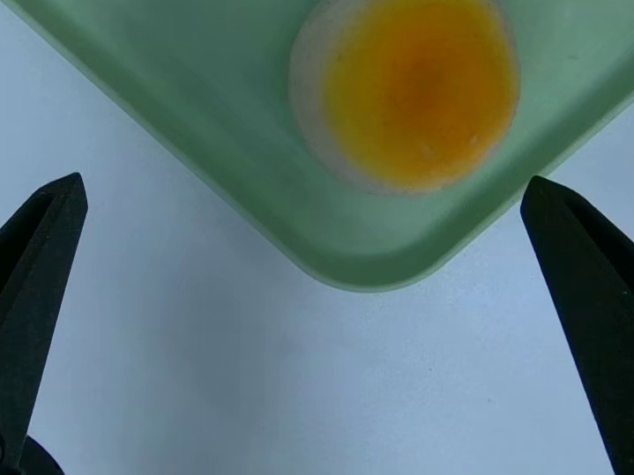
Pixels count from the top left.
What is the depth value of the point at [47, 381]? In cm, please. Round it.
Its depth is about 22 centimetres.
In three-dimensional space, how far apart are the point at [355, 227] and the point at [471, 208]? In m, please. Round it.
roughly 0.04 metres
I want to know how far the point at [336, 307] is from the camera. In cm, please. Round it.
21 centimetres or so.
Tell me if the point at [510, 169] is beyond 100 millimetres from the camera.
Yep
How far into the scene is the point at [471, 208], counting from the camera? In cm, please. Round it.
It's roughly 20 centimetres from the lens.
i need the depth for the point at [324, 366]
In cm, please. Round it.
It's about 22 centimetres away.
